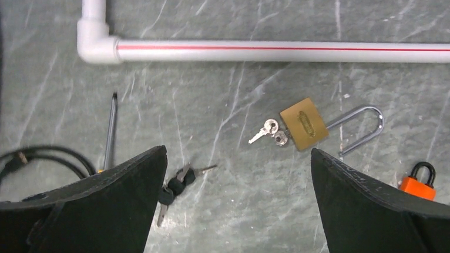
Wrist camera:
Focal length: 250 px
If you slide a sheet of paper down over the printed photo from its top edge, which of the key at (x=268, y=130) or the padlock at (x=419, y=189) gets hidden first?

The key

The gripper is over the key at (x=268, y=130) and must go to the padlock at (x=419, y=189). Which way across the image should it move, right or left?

Right

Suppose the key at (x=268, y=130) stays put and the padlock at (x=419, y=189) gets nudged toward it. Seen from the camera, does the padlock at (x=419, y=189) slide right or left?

Left

